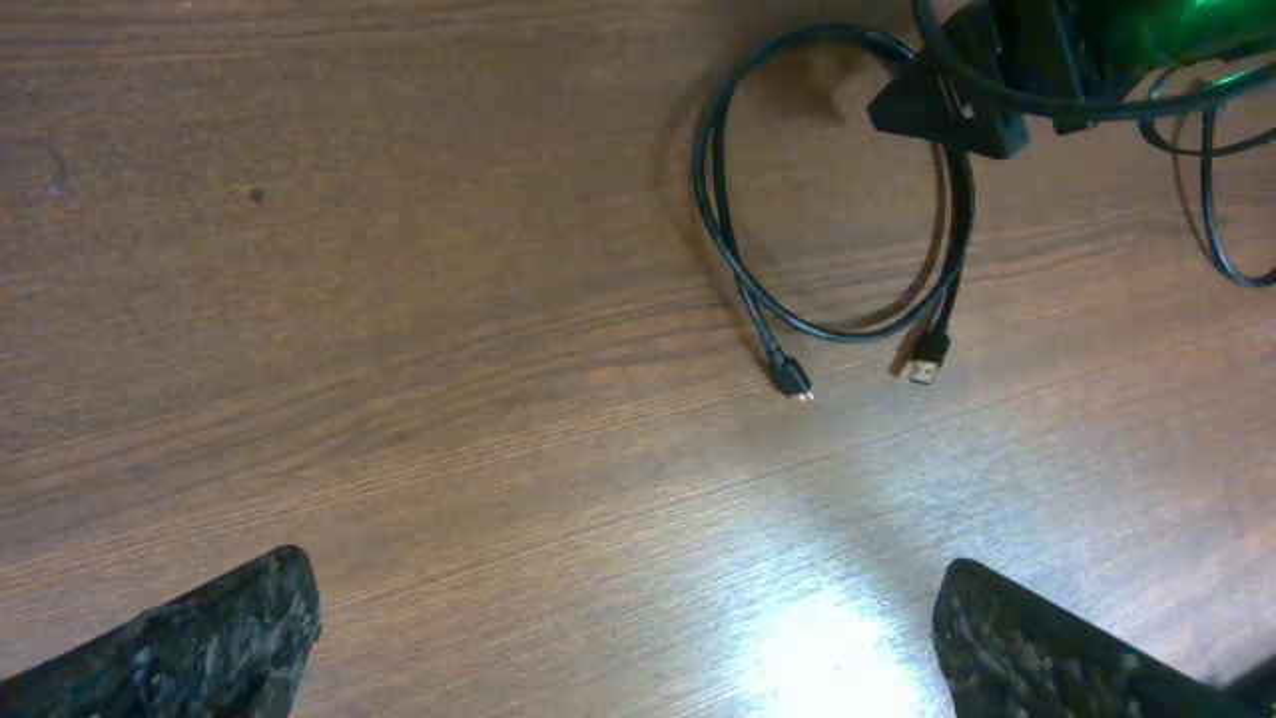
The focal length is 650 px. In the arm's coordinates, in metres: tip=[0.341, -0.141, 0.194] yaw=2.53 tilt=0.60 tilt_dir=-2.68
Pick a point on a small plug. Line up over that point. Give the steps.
Small plug: pixel (932, 346)
Going straight down, the gripper lands at: (494, 462)
Error right in the picture ≈ 0.243 m
Error up in the picture ≈ 0.061 m
Picture right, in the arm's axes = (cos(yaw), sin(yaw)) = (cos(2.53), sin(2.53)) = (-0.819, 0.574)
Picture up, in the arm's axes = (-sin(yaw), cos(yaw)) = (-0.574, -0.819)
Move = error right · picture right + error up · picture up = 0.243 · (-0.819, 0.574) + 0.061 · (-0.574, -0.819) = (-0.234, 0.090) m
Target = tip + move = (0.341, -0.141) + (-0.234, 0.090) = (0.107, -0.051) m
Length of the move = √((-0.234)² + 0.090²) = 0.251 m
Already lined up (within 0.02 m)? 0.251 ≥ 0.02, so no
